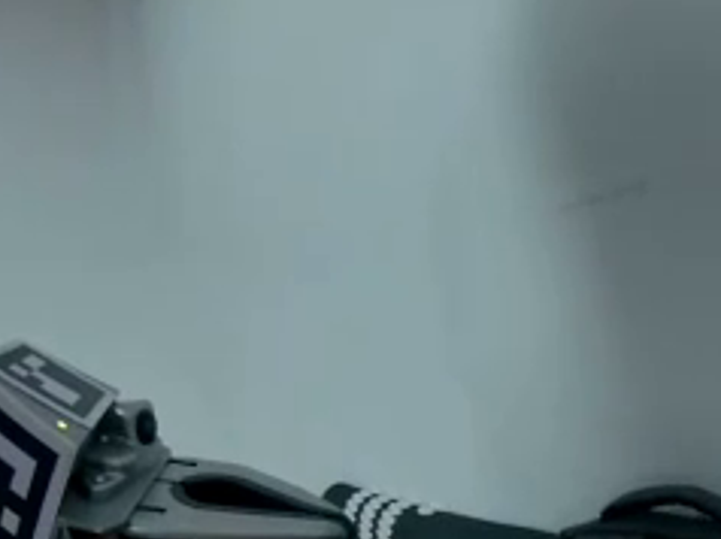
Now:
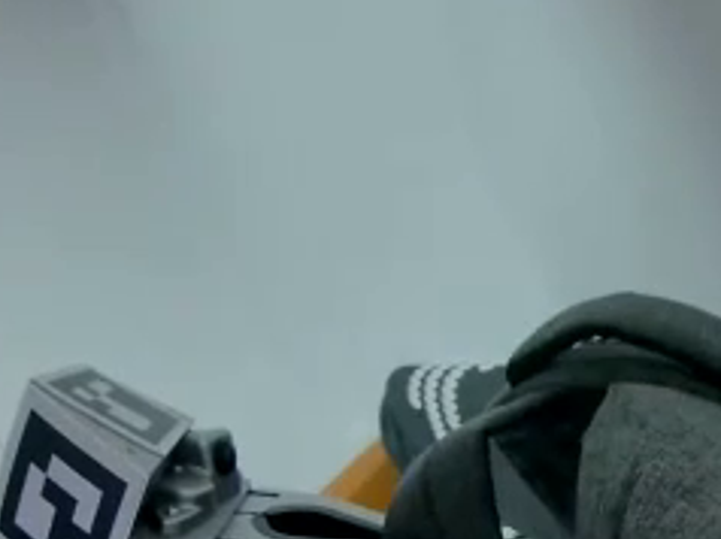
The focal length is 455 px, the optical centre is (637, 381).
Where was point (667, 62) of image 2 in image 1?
[618, 319]
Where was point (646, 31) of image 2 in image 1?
[603, 290]
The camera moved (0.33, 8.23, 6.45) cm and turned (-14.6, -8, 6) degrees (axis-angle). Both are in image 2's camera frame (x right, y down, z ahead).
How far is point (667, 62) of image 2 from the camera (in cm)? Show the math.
Match in image 1: (618, 319)
Lens distortion: too large to triangulate
Estimated depth ≈ 28.6 cm
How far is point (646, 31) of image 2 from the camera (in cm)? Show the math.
Match in image 1: (603, 290)
Lens distortion: too large to triangulate
Estimated depth ≈ 27.8 cm
